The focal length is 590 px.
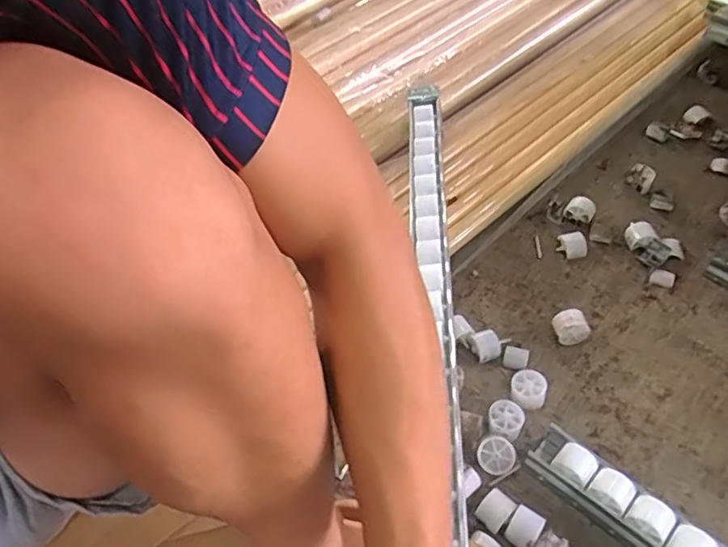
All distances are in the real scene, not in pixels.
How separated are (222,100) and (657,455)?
535 millimetres

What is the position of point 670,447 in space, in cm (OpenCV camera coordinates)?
(29.9, 16.9, 57.2)

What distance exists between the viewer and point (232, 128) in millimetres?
241

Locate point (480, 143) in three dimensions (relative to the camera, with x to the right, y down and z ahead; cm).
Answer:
(19.5, -21.7, 98.2)

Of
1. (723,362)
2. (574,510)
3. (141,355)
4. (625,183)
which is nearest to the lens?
(141,355)

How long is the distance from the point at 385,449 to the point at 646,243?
1.766ft

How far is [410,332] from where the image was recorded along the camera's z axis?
1.011ft

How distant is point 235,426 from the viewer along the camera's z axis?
0.855 feet

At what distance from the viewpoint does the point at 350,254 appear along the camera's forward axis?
11.55 inches

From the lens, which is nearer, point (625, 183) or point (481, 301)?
point (481, 301)

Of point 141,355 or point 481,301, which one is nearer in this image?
point 141,355

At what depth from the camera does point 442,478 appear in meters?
0.326

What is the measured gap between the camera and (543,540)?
501 millimetres

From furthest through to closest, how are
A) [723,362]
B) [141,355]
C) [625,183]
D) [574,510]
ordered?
[625,183] > [723,362] > [574,510] > [141,355]

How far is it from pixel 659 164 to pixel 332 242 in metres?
0.702

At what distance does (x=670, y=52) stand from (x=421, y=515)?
844mm

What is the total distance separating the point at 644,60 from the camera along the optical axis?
36.16 inches

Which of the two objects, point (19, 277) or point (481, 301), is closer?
point (19, 277)

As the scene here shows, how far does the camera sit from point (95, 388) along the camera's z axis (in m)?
0.220

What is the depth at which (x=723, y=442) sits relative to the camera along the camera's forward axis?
0.570 m

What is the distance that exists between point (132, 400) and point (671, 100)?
91.4 cm

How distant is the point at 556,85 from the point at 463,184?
0.255 meters

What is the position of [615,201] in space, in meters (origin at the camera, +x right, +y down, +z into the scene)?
(0.336, -0.096, 0.784)
